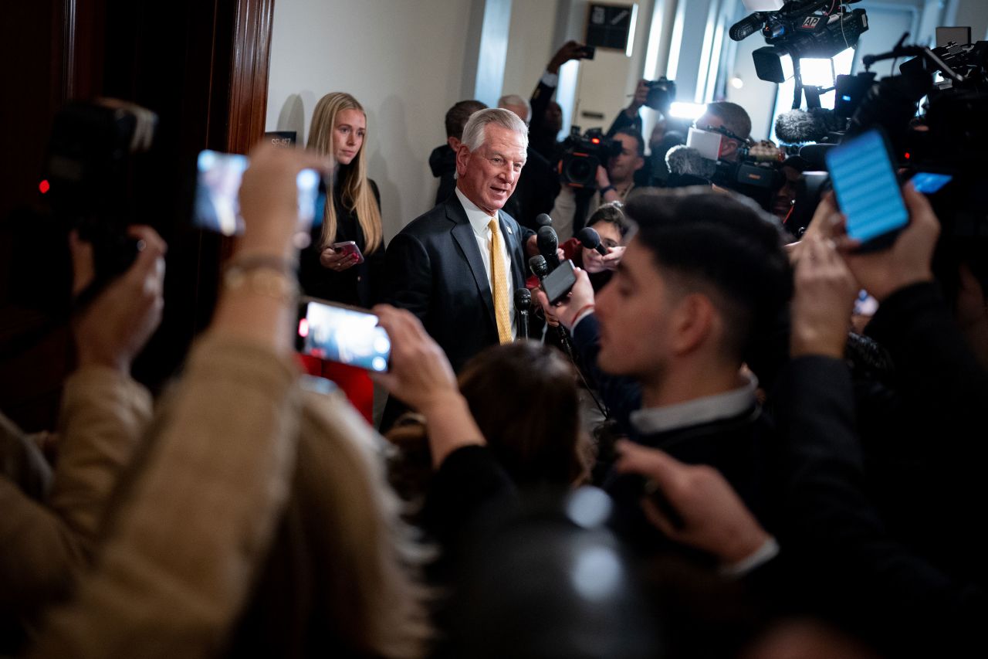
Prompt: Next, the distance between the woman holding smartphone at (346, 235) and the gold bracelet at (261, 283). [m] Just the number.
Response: 1.87

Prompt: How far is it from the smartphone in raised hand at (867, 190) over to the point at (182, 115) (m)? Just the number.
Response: 1.47

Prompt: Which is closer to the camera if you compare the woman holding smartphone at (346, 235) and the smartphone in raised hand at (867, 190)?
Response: smartphone in raised hand

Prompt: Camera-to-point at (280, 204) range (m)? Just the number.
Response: 1.20

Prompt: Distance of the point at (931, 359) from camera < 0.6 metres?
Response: Nope

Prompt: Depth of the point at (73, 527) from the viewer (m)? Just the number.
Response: 1.30

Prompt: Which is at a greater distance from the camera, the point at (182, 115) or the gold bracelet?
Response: point at (182, 115)

